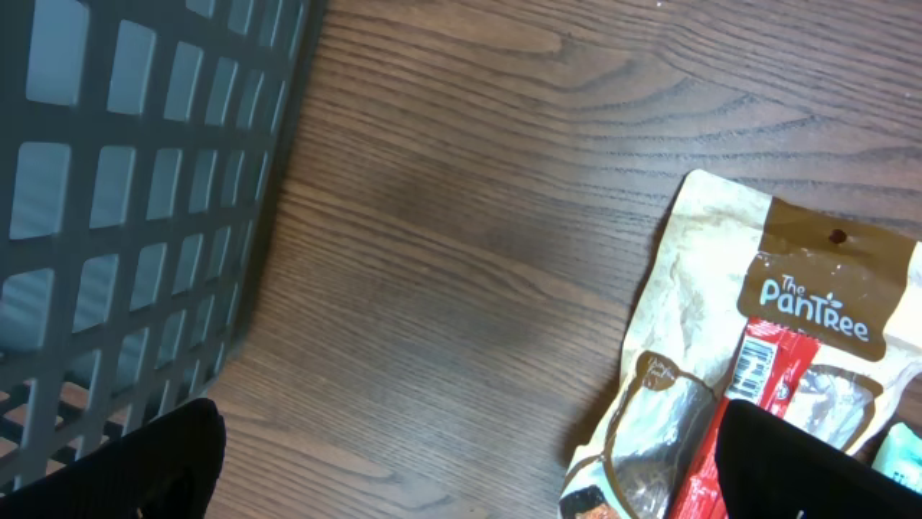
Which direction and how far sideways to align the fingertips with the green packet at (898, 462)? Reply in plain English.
Probably 22.4 cm to the right.

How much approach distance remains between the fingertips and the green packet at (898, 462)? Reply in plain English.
Looks like 9.8 cm.

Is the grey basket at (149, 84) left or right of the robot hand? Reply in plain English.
Confirmed: left.

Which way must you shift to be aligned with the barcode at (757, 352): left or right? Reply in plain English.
Right, as far as I can tell.

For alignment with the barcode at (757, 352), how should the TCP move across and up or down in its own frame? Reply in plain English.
It's 14.4 cm to the right and 6.7 cm down in the gripper's frame.

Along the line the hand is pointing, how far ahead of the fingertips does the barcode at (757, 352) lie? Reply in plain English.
About 11.3 cm, forward only.

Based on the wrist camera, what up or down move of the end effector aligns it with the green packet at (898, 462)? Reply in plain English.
12.5 cm down.

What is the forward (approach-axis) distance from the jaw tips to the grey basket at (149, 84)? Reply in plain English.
7.7 cm.

